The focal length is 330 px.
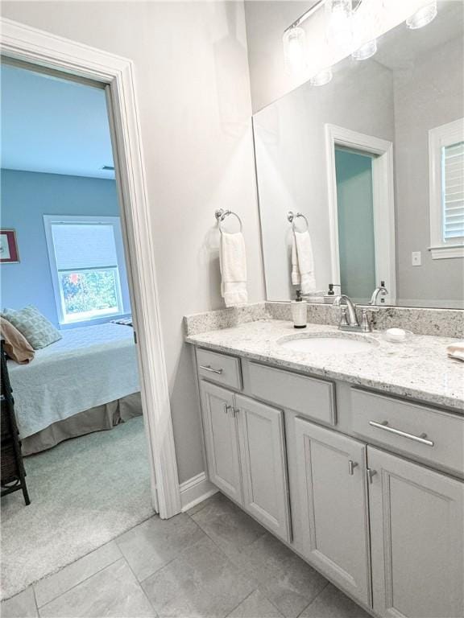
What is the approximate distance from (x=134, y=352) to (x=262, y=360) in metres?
1.82

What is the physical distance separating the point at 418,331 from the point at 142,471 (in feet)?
5.78

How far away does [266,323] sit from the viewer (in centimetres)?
191

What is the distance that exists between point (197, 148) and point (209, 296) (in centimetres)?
76

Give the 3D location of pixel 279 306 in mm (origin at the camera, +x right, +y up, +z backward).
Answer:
(282, 17, -1957)

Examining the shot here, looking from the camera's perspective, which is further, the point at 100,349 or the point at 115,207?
the point at 115,207

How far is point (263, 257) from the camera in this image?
6.64 ft

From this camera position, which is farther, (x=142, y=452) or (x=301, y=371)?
(x=142, y=452)

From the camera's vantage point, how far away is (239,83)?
185 centimetres

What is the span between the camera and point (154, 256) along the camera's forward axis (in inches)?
62.2

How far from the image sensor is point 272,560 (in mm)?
1376

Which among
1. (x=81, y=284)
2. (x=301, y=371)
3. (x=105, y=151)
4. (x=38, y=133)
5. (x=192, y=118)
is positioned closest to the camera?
(x=301, y=371)

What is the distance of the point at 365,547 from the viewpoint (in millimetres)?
1012

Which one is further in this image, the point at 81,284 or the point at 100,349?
the point at 81,284

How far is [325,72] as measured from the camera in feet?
5.03

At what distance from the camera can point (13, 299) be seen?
405 centimetres

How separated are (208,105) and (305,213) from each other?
0.76 meters

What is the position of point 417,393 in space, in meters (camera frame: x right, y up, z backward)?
(0.45, -0.20, -0.80)

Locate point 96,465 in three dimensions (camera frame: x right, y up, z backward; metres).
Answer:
(-0.89, -1.02, -2.18)

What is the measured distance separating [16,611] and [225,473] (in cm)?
92

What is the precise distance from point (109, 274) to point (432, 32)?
451 centimetres

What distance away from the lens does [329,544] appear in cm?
114

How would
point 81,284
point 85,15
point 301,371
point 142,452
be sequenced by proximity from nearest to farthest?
point 301,371
point 85,15
point 142,452
point 81,284
